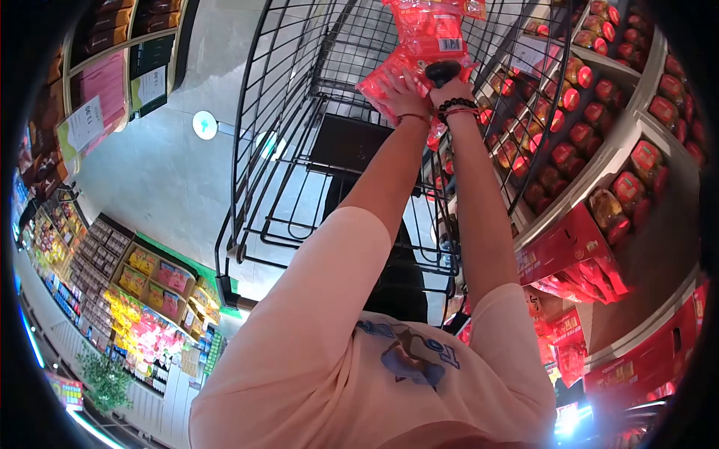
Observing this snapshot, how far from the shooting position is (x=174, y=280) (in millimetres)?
1967

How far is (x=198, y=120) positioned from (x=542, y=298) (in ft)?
5.61

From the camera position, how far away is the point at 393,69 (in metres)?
0.42

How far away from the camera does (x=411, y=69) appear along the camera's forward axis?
0.42 m

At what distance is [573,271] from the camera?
0.29 meters

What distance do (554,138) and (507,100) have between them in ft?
1.11

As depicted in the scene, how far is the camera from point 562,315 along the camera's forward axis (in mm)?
397

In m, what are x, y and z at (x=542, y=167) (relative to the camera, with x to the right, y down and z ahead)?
(0.478, -0.152, 0.470)

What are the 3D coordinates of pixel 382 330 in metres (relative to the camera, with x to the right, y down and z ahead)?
(0.017, 0.102, 0.203)

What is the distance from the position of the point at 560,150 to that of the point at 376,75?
1.661 feet

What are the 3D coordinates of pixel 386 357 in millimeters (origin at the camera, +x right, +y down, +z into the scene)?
(18, 110, 167)

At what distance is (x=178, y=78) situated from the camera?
0.71 meters

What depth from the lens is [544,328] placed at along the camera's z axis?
1.307 ft

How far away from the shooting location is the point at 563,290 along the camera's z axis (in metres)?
0.29

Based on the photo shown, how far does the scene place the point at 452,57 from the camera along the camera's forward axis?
393 mm
